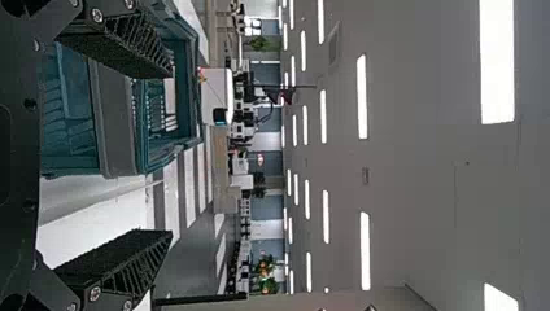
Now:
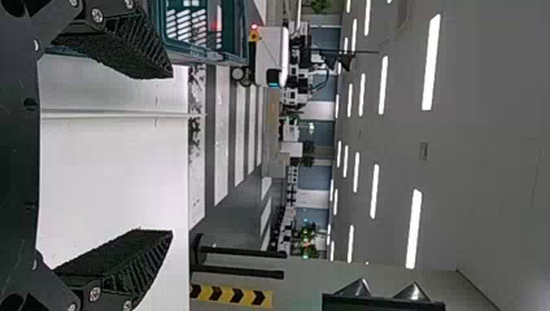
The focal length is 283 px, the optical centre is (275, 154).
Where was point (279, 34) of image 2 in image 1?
[223, 75]
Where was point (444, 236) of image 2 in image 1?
[391, 254]
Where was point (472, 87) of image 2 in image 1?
[397, 118]
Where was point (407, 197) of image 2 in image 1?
[356, 219]
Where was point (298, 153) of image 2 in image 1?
[249, 185]
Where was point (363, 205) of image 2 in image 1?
[317, 231]
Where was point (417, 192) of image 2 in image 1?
[364, 214]
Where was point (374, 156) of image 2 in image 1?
[321, 183]
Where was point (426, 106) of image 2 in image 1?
[362, 135]
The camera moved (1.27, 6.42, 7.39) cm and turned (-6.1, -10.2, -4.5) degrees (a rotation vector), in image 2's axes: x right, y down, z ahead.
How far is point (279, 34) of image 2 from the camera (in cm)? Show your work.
Match in image 1: (223, 75)
Lens distortion: small
With the camera's turn undone = (223, 75) rotated by (6.1, 10.2, 4.5) degrees = (281, 41)
Disparity in y = 41 − 34 = 7 px, too small to triangulate
Depth by eye ≈ 356.0 cm
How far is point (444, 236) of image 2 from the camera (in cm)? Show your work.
Match in image 1: (391, 254)
Lens distortion: small
With the camera's turn undone = (391, 254) rotated by (6.1, 10.2, 4.5) degrees = (442, 240)
Disparity in y = 240 − 236 = 4 px, too small to triangulate
Depth by eye ≈ 326.9 cm
